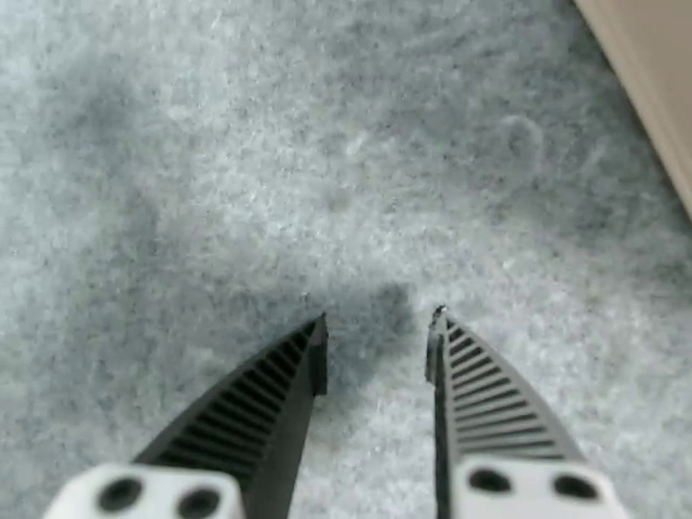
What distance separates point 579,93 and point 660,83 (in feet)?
0.063

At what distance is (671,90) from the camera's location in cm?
12.4

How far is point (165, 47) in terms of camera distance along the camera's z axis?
6.14 inches

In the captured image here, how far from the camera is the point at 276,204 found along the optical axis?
0.145 meters

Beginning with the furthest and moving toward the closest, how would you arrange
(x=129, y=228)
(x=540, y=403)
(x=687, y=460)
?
(x=129, y=228) > (x=687, y=460) > (x=540, y=403)

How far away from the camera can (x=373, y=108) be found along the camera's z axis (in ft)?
0.466

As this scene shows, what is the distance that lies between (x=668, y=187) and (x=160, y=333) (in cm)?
14.7

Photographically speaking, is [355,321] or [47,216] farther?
[47,216]

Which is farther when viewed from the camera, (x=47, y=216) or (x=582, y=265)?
(x=47, y=216)

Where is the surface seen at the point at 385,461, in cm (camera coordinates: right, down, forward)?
(1.1, 5.5, 13.4)

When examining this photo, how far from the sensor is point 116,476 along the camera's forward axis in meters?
0.075

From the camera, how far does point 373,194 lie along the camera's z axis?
0.140 m

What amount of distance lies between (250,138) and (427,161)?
54mm

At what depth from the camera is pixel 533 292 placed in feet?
0.428

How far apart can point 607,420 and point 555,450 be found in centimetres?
5.5

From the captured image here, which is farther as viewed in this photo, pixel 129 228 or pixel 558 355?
pixel 129 228

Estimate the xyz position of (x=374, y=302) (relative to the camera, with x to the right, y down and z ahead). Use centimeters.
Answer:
(0.8, 1.2, 13.8)

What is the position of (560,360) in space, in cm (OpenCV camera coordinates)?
(5.6, 2.6, 12.8)

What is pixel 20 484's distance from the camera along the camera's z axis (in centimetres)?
15.8

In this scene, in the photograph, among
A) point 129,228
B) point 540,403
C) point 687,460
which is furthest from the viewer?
point 129,228

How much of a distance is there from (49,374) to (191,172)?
0.265 ft

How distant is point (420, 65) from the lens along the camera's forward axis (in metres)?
0.140

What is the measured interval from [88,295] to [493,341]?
0.125 meters
